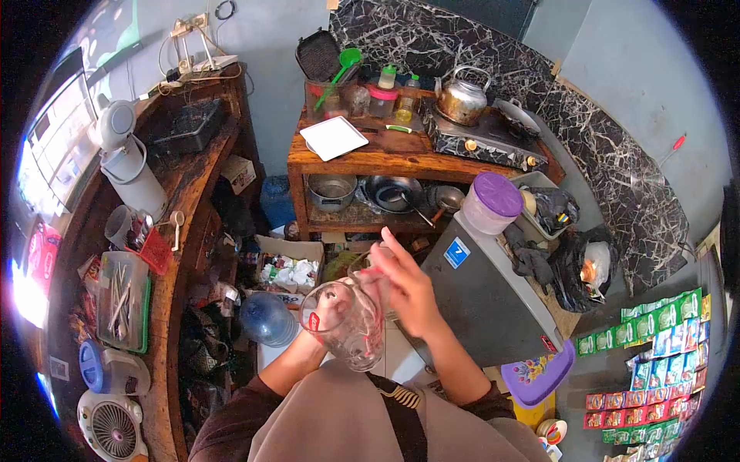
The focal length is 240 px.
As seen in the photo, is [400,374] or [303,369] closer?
[303,369]

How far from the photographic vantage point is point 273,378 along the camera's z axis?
11.96 inches

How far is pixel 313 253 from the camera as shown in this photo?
1.501 metres

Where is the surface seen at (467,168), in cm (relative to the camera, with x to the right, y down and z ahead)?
(40.5, -31.2, 96.7)

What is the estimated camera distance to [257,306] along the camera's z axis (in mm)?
1027

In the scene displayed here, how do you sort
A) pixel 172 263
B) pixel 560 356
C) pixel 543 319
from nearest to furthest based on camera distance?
pixel 543 319
pixel 172 263
pixel 560 356

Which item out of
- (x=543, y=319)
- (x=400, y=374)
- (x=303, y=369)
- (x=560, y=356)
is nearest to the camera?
(x=303, y=369)

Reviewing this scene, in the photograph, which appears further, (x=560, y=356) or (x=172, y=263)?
(x=560, y=356)

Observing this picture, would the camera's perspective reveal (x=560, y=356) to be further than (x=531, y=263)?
Yes

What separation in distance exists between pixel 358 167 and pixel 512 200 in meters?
0.575

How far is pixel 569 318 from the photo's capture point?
0.494 m

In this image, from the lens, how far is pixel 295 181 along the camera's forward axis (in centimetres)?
90.9

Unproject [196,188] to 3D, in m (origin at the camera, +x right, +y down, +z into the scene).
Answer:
(-0.674, -0.186, 0.684)

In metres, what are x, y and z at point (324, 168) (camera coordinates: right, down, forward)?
(-0.197, -0.269, 0.866)

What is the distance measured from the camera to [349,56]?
85.3 centimetres

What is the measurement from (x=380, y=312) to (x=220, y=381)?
35.50 inches

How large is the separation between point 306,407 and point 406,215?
1148 millimetres

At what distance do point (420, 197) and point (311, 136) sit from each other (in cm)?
72.9

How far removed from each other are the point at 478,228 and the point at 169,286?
91.9 centimetres

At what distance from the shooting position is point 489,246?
0.589m

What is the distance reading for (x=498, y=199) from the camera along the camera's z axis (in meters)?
0.514

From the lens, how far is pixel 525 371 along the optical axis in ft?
2.381

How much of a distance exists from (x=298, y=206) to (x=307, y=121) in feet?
1.322
